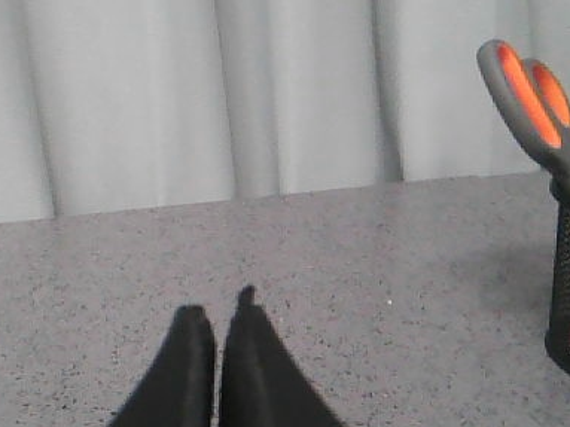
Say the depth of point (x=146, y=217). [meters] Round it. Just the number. 0.61
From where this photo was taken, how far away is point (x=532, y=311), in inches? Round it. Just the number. 19
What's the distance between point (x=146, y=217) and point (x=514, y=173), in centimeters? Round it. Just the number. 34
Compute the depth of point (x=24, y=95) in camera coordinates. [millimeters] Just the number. 573
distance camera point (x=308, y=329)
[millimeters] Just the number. 451
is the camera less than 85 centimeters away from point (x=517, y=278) yes
